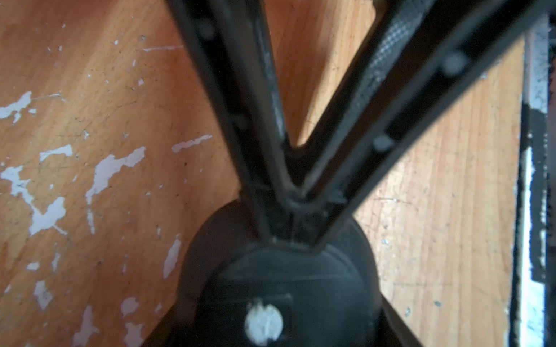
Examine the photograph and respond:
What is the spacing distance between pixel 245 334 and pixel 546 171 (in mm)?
150

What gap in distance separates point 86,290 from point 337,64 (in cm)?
14.7

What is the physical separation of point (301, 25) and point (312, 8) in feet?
0.040

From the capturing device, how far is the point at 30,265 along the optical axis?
0.105 m

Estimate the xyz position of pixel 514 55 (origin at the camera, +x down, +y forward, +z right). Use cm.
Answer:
(-5.8, 12.2, 12.3)

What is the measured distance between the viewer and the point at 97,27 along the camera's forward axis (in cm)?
12.4

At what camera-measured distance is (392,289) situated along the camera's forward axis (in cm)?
10.3

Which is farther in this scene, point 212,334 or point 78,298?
point 78,298

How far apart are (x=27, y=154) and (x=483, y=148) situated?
21.4 centimetres

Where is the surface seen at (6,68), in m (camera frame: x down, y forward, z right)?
(-0.050, 0.120, -0.138)

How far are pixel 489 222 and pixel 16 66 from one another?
0.780ft

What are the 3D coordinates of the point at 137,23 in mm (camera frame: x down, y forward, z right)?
(-75, 125, -75)

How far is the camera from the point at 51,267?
0.105 metres

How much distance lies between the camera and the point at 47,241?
106 mm

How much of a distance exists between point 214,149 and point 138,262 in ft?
0.180

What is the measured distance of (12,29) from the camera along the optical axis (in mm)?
124

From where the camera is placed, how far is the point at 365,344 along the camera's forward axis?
68mm

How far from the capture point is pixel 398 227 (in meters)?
0.107

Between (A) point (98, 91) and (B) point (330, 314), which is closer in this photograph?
(B) point (330, 314)

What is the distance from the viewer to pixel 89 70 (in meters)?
0.120

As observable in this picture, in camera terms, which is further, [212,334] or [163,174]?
[163,174]
